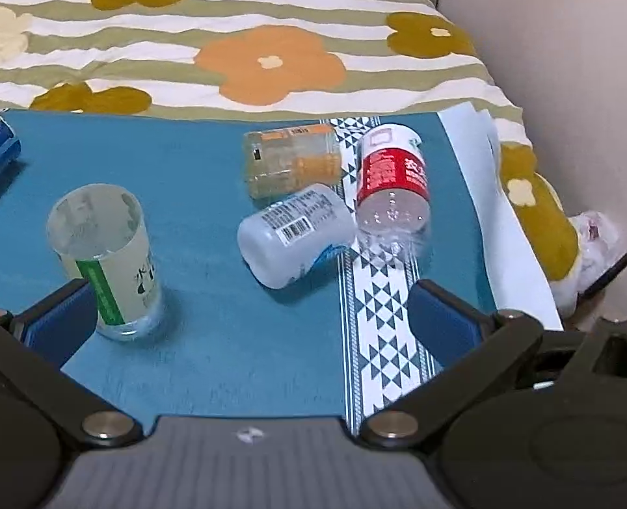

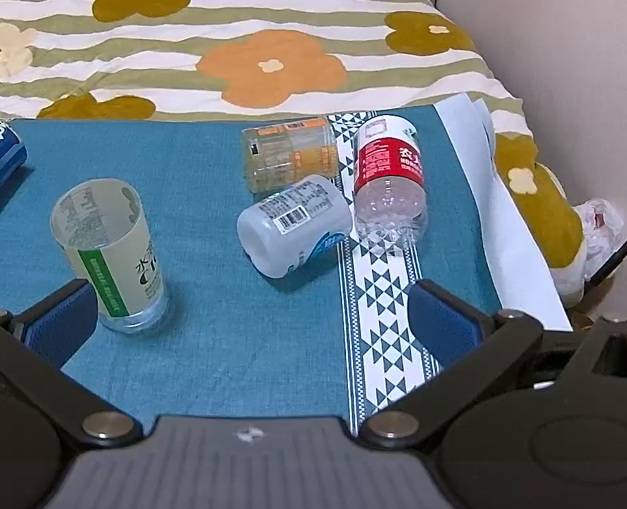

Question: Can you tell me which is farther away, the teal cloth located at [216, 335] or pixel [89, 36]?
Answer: pixel [89, 36]

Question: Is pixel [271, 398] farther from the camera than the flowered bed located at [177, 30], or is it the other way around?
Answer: flowered bed located at [177, 30]

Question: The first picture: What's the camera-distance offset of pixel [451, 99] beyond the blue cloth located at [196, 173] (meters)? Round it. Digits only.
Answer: 0.36

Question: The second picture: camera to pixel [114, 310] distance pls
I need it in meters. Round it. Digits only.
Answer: 0.32

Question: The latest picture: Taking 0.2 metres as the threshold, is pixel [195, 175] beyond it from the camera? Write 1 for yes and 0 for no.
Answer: 1

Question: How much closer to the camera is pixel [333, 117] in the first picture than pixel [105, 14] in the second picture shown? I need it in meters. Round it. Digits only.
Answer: 0.19

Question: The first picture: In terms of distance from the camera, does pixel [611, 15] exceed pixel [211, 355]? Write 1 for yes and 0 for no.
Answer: 1

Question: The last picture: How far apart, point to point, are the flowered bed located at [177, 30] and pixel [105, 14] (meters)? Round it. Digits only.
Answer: 0.22

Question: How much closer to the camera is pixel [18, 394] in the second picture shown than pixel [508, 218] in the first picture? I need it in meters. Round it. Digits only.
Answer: 0.32

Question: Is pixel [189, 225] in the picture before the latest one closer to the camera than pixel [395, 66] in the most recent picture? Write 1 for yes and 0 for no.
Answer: 1

